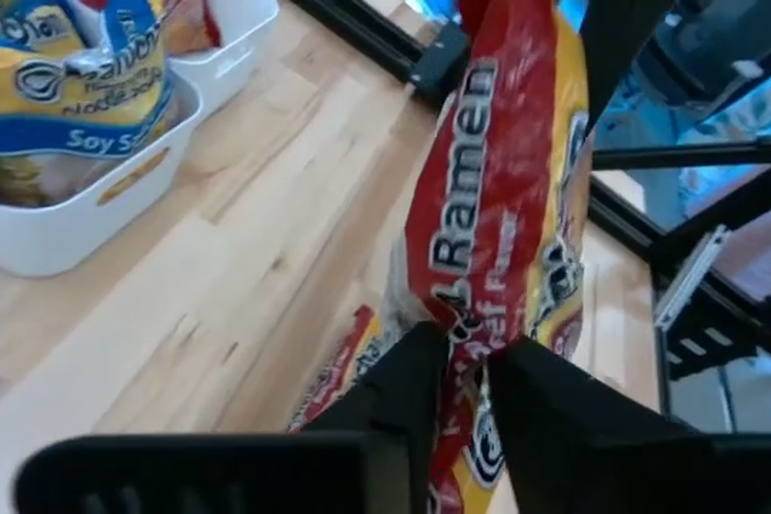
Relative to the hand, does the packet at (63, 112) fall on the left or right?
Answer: Left.
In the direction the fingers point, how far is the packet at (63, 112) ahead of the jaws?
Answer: 12.2 centimeters.
